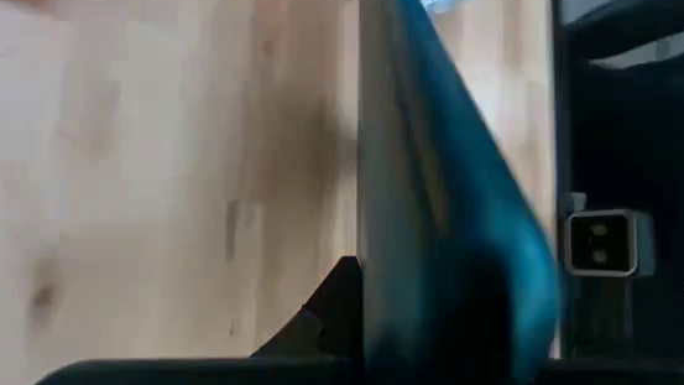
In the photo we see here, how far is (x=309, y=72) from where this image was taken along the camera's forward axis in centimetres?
20.8

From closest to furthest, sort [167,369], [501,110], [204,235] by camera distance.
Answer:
1. [167,369]
2. [204,235]
3. [501,110]

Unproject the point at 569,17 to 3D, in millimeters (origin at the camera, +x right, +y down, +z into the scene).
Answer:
(186, -142, 331)

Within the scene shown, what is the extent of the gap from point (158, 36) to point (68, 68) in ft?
0.124

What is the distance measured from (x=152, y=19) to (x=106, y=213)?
0.084m

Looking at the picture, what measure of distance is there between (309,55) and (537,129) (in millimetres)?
186

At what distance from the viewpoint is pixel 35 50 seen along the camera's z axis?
0.149 metres

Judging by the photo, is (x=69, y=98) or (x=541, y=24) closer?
(x=69, y=98)

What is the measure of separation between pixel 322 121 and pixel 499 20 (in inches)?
6.77

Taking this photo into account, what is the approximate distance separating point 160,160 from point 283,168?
0.055 meters

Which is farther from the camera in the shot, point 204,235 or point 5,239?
point 204,235

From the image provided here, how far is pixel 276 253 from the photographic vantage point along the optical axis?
0.186 m

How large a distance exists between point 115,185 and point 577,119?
326mm

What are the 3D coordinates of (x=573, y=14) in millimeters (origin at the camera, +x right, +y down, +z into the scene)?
(190, -146, 333)

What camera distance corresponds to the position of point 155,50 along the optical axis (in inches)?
6.72

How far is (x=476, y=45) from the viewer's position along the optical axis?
27.5 cm

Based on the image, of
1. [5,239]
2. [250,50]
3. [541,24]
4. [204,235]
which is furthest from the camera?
[541,24]

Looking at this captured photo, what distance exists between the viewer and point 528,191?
0.285 m

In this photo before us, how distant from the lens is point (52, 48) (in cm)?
15.2

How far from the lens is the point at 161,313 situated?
0.520 ft

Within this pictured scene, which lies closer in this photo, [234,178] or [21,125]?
[21,125]

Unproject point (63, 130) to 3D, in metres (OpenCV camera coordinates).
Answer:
(-0.105, -0.023, 0.150)

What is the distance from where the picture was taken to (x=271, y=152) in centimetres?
19.1
